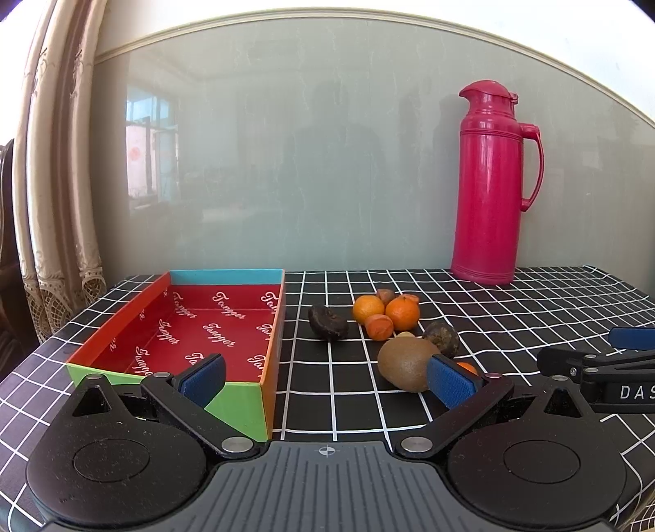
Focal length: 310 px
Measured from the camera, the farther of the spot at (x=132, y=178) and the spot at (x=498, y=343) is the spot at (x=132, y=178).
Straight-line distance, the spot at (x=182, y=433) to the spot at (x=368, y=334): 291 millimeters.
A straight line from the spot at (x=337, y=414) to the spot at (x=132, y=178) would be 621 millimeters long.
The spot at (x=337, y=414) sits 231 millimeters from the camera.
